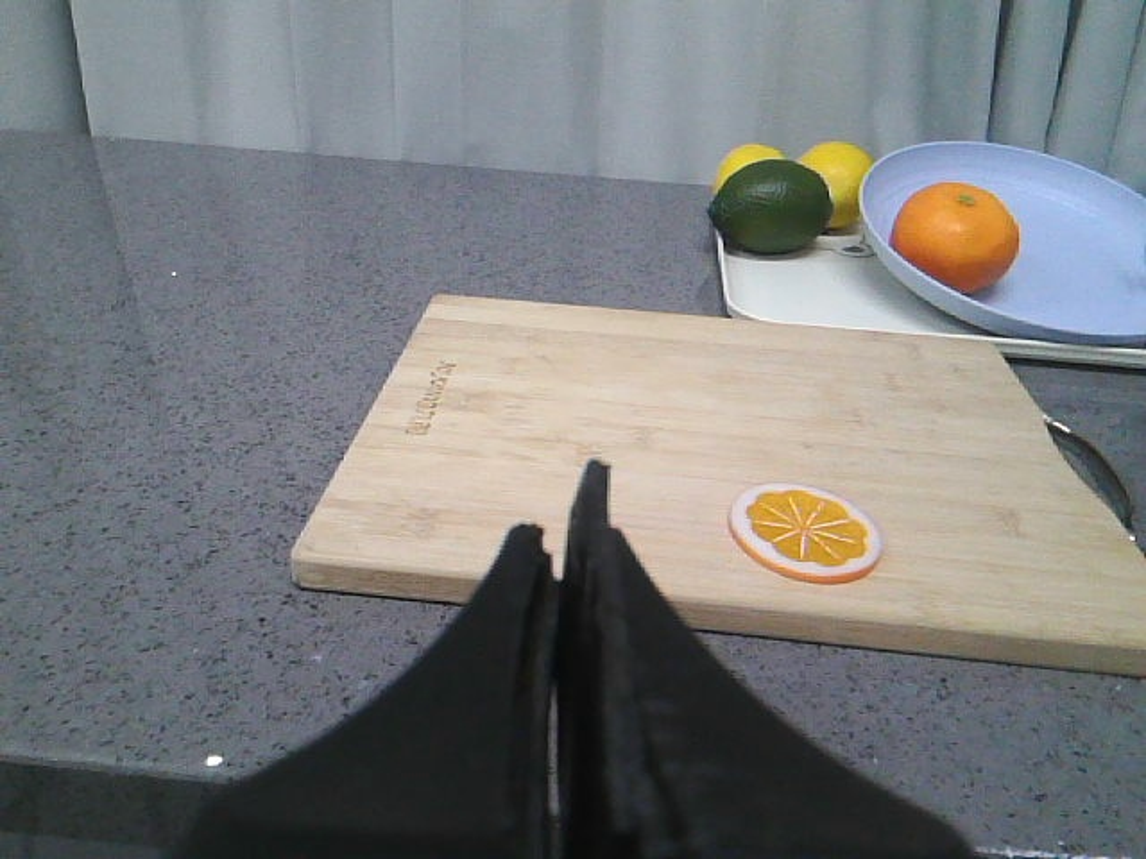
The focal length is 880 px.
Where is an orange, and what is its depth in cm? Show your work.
Position in the image: (953, 231)
Edge pixels: (907, 201), (1011, 265)
Size in the image = √((1011 − 907)² + (265 − 201)²) = 122 px
True size ≈ 7.7 cm
Depth = focal length × true size / size in the image = 880 × 7.7 / 122 = 55.5 cm
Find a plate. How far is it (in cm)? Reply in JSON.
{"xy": [1071, 287], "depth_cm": 62.1}
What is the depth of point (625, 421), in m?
0.415
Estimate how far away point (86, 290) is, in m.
0.546
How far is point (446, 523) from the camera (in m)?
0.345
